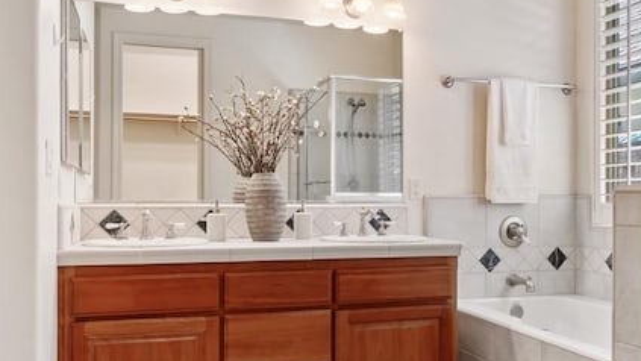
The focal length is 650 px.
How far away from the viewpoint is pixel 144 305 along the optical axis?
236 centimetres

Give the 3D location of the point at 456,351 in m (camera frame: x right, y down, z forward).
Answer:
(0.60, 0.75, 2.79)

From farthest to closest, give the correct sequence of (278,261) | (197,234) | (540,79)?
1. (540,79)
2. (197,234)
3. (278,261)

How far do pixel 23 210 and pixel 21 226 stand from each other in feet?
0.16

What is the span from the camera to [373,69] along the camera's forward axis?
10.9 ft

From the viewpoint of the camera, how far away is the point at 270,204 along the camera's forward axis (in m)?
2.78

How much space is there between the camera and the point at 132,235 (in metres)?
2.97

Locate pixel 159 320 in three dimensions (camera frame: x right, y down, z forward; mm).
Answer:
(-591, 517, 2379)

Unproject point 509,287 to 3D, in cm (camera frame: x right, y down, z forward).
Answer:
(102, 58, 343)

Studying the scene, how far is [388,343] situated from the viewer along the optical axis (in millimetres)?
2624

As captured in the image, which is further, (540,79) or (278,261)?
(540,79)

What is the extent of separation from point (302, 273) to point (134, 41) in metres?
1.37

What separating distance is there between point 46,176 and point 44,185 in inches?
1.6

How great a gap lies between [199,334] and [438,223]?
4.83 feet

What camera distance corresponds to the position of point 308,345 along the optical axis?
8.30 ft

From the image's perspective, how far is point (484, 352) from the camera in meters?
2.78

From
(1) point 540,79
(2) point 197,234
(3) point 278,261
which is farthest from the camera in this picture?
(1) point 540,79

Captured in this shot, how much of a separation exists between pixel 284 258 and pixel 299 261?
6 centimetres

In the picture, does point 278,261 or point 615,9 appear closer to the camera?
point 278,261

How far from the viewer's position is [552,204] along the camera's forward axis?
356 centimetres

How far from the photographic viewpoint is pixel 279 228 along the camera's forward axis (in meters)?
2.81

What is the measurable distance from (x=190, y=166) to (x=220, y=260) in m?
0.75

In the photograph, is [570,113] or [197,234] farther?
[570,113]
